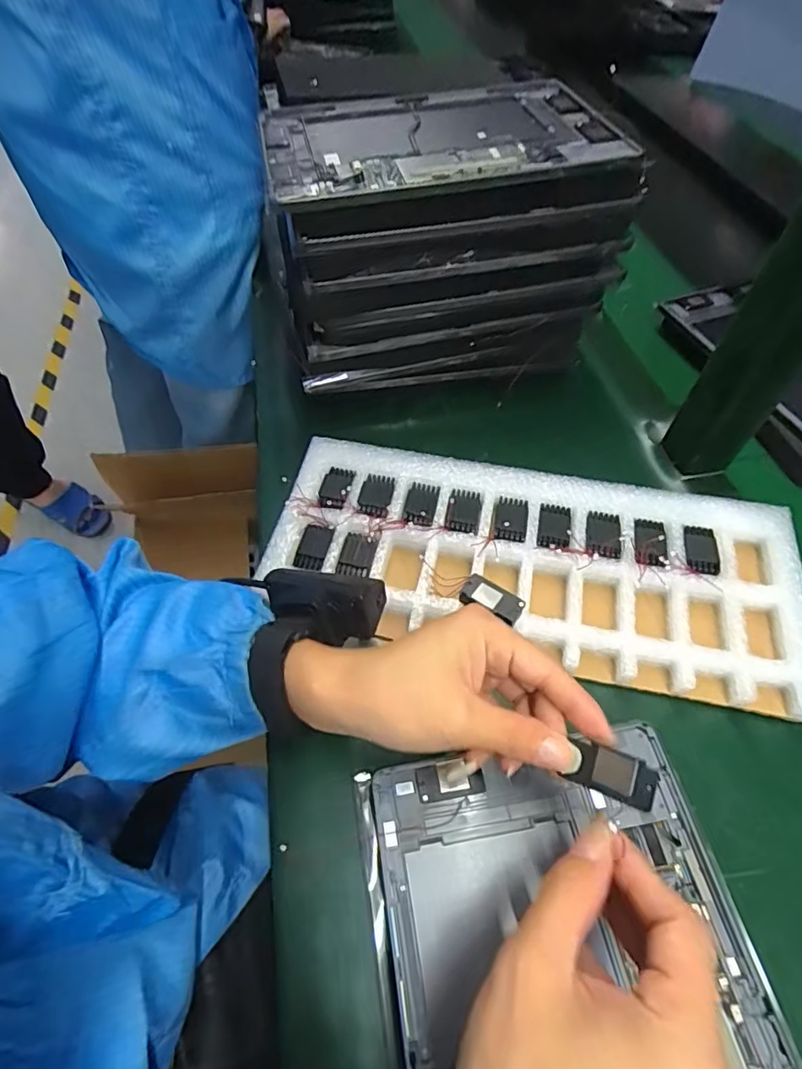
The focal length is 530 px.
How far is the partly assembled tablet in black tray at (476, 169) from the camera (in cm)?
39.3
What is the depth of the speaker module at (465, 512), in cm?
40.6
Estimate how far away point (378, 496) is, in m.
0.41
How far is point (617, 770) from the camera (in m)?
0.23
